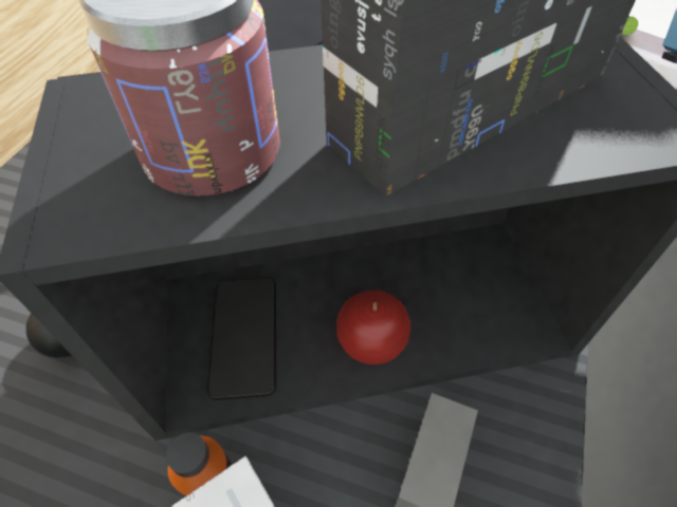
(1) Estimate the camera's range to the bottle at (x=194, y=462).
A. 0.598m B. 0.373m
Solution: B.
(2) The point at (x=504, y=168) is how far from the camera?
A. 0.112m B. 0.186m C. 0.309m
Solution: C.
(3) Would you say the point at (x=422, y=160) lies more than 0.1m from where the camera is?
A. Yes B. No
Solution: A.
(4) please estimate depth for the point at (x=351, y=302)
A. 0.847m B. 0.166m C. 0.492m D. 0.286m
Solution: C.
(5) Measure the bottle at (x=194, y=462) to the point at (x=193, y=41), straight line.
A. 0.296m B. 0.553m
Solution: A.
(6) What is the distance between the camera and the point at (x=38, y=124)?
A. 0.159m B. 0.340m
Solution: B.
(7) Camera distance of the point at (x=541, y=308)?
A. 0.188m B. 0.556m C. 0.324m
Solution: B.
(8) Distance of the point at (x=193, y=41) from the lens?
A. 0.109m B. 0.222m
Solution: B.
